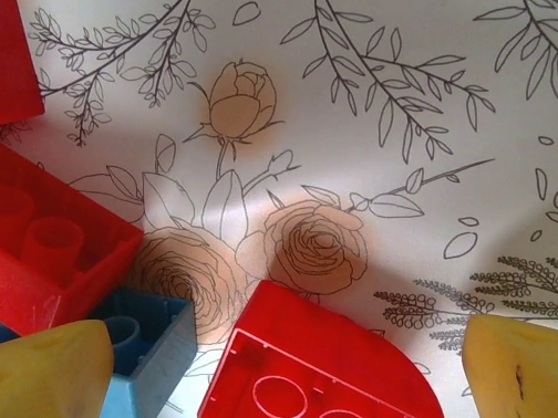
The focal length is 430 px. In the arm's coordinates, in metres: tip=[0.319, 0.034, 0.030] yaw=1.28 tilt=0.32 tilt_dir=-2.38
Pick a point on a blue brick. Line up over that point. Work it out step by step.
Blue brick: at (136, 352)
Where the gripper would land: (288, 335)
Error right in the image ~ -0.042 m
Error up in the image ~ -0.014 m
Image right, in the arm's axes = (cos(yaw), sin(yaw)) = (cos(1.28), sin(1.28)) = (0.287, 0.958)
Image up, in the arm's axes = (-sin(yaw), cos(yaw)) = (-0.958, 0.287)
Move = error right * image right + error up * image up = -0.042 * (0.287, 0.958) + (-0.014) * (-0.958, 0.287) = (0.001, -0.044) m
Goal = tip + move = (0.319, 0.034) + (0.001, -0.044) = (0.320, -0.010) m
Length of the move = sqrt(0.001**2 + (-0.044)**2) = 0.044 m
Lined up to begin with (within 0.02 m)? 0.044 >= 0.02, so no
